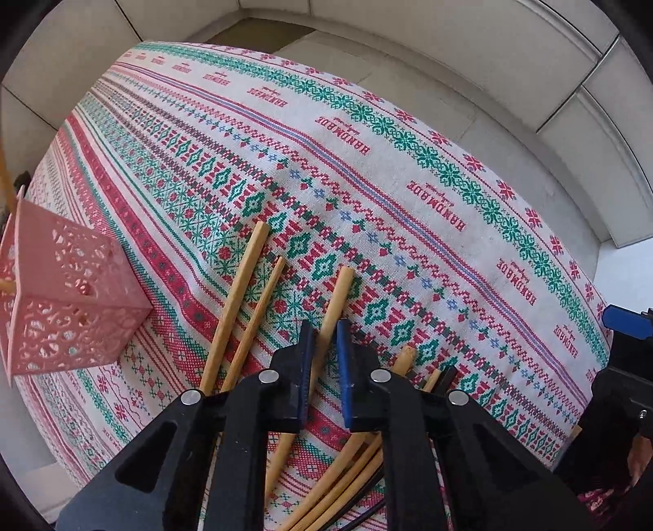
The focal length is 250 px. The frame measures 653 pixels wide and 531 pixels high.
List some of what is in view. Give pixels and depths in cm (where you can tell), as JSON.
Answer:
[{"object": "pink basket", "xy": [69, 302]}, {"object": "table", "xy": [408, 163], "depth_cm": 13.7}]

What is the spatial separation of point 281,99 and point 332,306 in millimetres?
149

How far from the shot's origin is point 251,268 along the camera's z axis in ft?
0.42

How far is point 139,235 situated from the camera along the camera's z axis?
5.71 inches

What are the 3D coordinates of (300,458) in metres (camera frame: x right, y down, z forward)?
(-0.015, 0.112, 0.115)

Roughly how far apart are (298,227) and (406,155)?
7.9cm

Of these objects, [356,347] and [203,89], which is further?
[203,89]

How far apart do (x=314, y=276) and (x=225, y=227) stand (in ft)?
0.19

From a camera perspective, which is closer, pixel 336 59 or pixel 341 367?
pixel 341 367

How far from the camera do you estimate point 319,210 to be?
0.444 feet

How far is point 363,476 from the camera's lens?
108 mm

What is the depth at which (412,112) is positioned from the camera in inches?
19.74

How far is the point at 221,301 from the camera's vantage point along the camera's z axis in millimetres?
132

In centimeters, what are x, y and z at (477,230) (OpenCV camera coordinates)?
(8.9, -2.2, 12.9)

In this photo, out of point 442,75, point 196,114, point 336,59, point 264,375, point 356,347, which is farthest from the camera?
point 336,59

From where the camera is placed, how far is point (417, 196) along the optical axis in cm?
13.4

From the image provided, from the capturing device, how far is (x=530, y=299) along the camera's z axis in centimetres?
12.0

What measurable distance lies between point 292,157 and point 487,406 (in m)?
0.19
